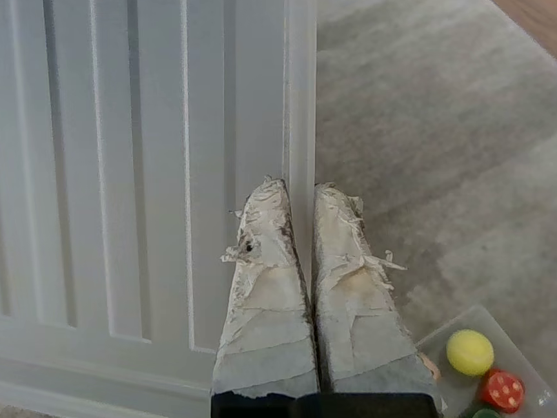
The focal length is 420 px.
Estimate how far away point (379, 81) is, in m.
0.93
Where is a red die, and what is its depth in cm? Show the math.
Position in the image: (501, 386)
Edge pixels: (494, 407), (511, 374)
Apparent size = sqrt((511 - 494)^2 + (407 - 374)^2) = 37 px
Real size: about 5.8 cm
Distance from the camera = focal length * real size / apparent size = 420 * 5.8 / 37 = 65.8 cm
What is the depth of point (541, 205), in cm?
75.7
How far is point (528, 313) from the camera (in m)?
0.69
